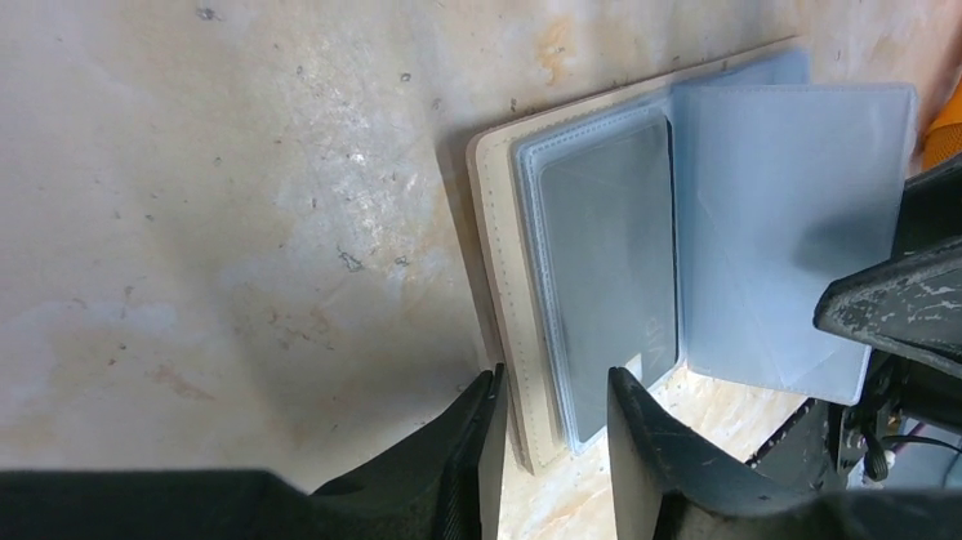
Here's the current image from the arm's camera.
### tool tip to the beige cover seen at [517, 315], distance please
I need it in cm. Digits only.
2.1

